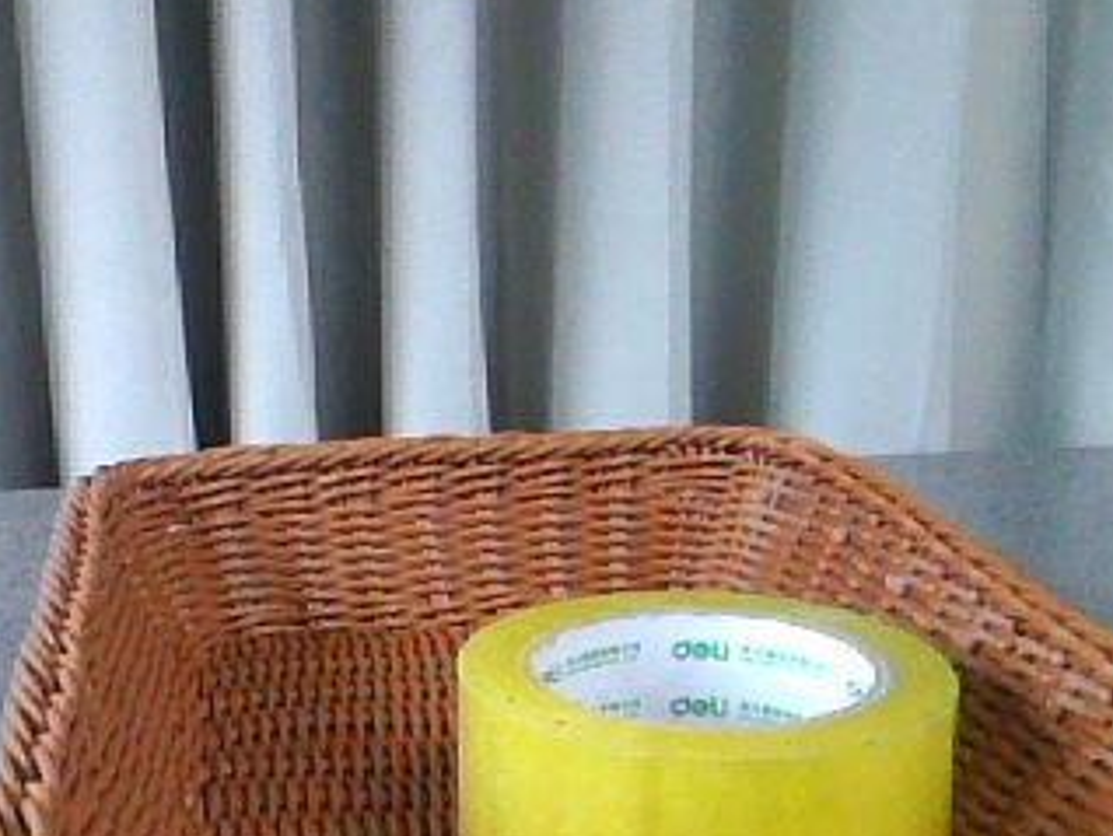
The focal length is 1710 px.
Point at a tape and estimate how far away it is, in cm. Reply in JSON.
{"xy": [694, 764], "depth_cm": 33.5}
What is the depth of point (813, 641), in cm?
40.8
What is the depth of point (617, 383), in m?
0.79
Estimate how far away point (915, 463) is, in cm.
79.8
